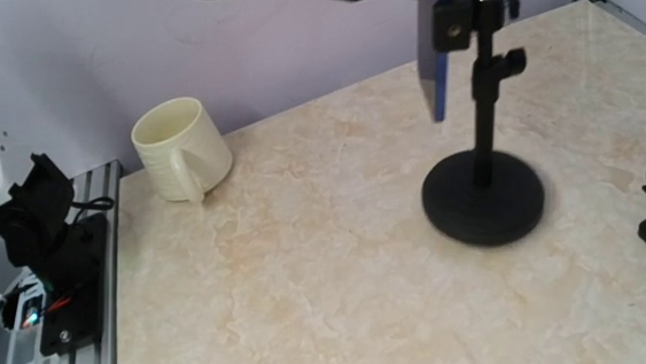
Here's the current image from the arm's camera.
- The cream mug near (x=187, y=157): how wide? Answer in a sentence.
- Side to side, the width of the cream mug near (x=187, y=157) is about 3.6 in.
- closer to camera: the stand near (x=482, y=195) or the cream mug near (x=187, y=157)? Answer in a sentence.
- When the stand near (x=482, y=195) and the cream mug near (x=187, y=157) are compared by distance to the camera, the closer is the stand.
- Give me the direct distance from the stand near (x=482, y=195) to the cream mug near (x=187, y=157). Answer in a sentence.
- Going straight from the stand near (x=482, y=195) to the cream mug near (x=187, y=157) covers 12.8 in.
